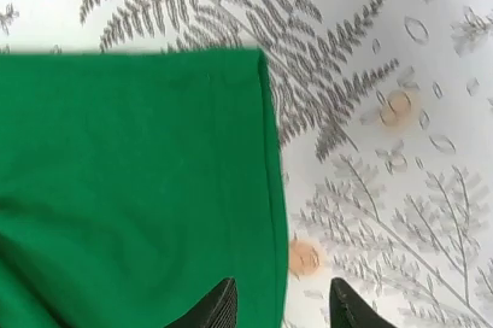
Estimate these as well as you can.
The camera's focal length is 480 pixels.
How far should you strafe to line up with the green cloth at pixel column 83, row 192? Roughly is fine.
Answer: Left: 4 inches
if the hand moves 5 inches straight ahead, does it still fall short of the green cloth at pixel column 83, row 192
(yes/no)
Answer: No
